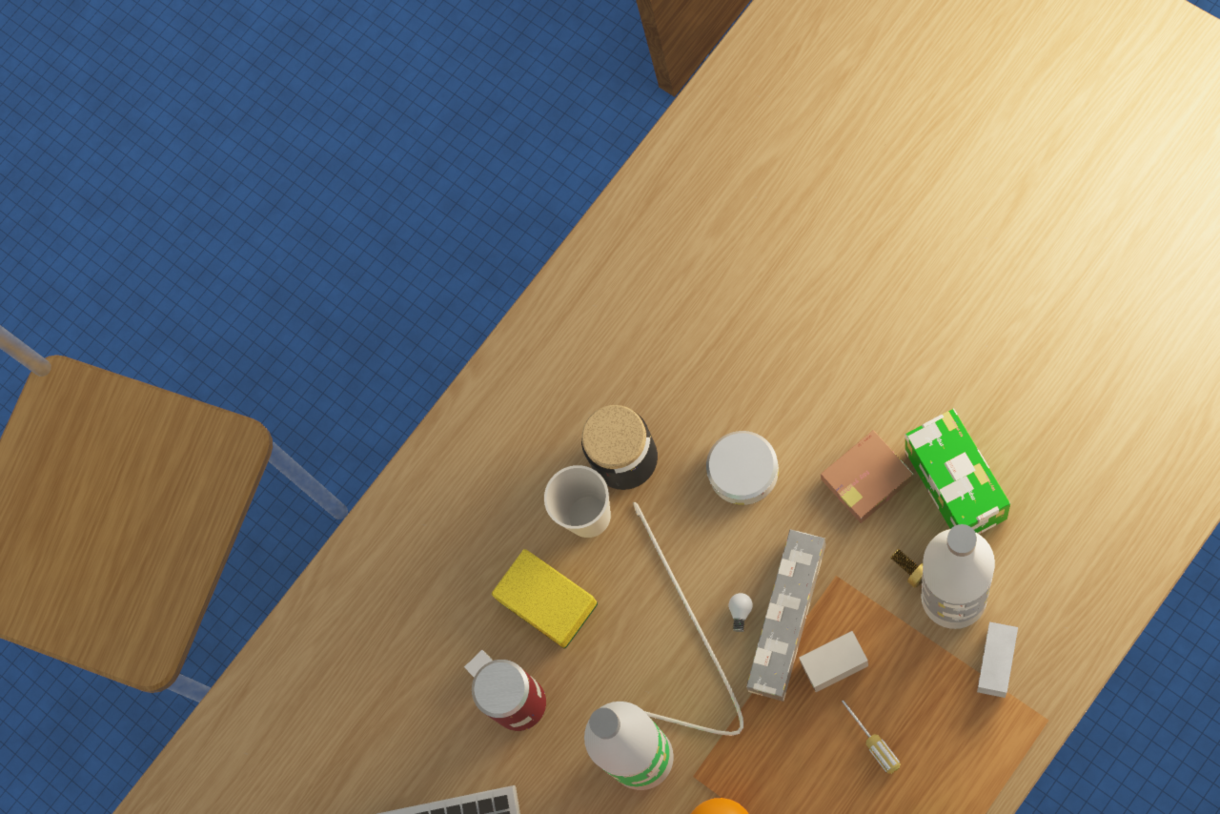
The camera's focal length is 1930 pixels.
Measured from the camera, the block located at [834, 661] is 2.22 m away.
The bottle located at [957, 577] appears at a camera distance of 2.04 m.
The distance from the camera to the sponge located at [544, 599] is 2.29 m.
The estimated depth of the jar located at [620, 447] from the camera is 2.26 m.
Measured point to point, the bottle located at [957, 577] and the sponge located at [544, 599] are 0.51 m apart.
